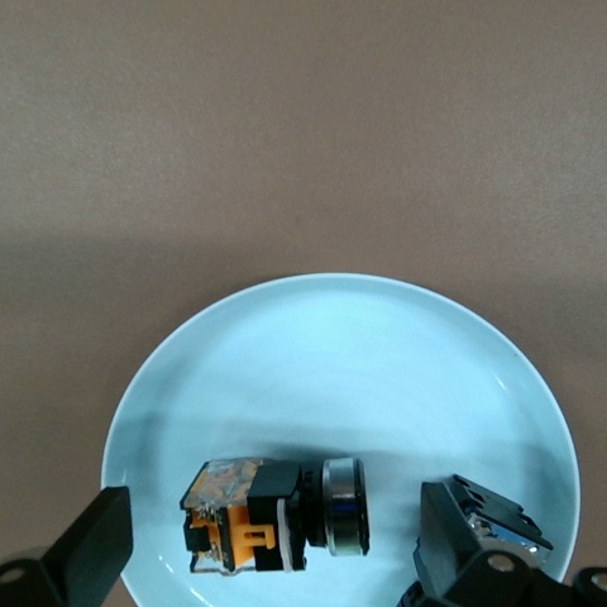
In the image, the sideways direction toward the pale blue plate near (x=345, y=368) for the gripper is right.
best vertical move in the frame to get closer to the orange switch near (x=273, y=516): down
Looking at the image, the pale blue plate near (x=345, y=368) is positioned relative to the orange switch near (x=273, y=516) in this vertical direction: up.
